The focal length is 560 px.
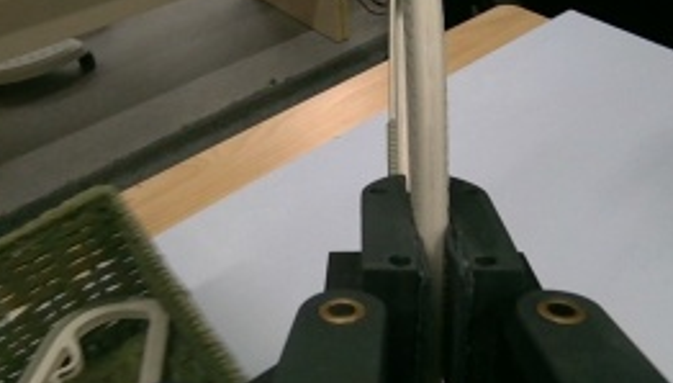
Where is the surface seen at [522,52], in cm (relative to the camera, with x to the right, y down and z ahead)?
(22.1, -16.5, 65.0)

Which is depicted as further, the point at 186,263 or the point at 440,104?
the point at 186,263

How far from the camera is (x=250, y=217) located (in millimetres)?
485

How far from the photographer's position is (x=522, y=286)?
7.7 cm

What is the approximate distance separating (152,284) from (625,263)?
1.129ft

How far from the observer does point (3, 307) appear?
1.102ft

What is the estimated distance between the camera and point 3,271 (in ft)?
1.066

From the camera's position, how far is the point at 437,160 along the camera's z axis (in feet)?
0.279

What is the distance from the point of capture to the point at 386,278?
3.10 inches

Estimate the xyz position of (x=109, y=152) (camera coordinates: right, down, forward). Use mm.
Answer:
(-616, -105, 1543)

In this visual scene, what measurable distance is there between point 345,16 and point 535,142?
1448 millimetres

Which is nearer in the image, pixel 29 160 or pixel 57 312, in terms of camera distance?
pixel 57 312

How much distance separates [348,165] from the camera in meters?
0.525

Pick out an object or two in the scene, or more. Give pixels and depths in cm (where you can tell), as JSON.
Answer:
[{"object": "basket", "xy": [88, 250], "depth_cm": 35.6}, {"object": "hanger", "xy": [425, 37]}]

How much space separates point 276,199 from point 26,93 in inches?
63.13

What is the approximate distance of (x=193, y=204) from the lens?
0.528 m
